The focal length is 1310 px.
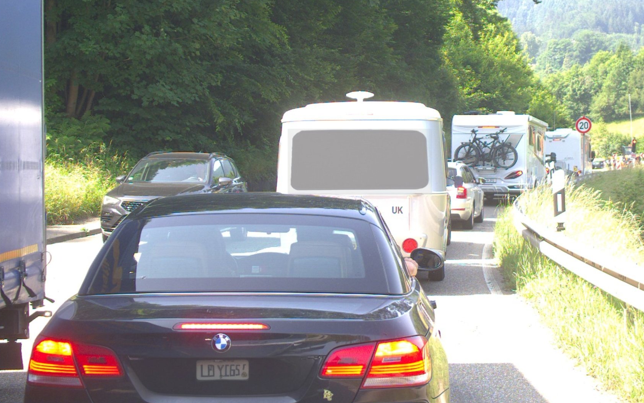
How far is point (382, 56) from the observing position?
5107 centimetres

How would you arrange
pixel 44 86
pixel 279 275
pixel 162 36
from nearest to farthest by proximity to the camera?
pixel 279 275 < pixel 44 86 < pixel 162 36

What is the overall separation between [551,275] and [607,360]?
533 cm

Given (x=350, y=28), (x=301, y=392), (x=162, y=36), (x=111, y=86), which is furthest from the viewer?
(x=350, y=28)

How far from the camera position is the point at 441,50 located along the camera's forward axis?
6805cm

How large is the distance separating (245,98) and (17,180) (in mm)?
31097

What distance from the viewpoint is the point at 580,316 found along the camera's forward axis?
35.1 ft

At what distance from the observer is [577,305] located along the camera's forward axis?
36.2ft

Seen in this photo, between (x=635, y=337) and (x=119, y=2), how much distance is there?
2678 cm

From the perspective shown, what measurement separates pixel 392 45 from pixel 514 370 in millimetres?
43287

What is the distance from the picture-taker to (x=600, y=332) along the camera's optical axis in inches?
402

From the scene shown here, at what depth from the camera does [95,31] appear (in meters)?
33.9

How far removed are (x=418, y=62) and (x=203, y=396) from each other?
6110 centimetres

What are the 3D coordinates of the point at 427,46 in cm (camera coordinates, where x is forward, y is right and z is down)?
(6759, 545, -798)

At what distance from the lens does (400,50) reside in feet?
173

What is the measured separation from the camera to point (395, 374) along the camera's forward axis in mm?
4771

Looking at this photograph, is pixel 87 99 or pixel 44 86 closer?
pixel 44 86

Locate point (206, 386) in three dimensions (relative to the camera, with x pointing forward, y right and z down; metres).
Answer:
(4.74, -0.42, 0.66)

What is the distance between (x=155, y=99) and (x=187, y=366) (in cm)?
2976

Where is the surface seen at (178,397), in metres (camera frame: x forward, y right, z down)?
(4.70, -0.52, 0.70)

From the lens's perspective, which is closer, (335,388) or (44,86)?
(335,388)

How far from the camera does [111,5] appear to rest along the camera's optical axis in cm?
3408

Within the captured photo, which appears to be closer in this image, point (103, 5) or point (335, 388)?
point (335, 388)
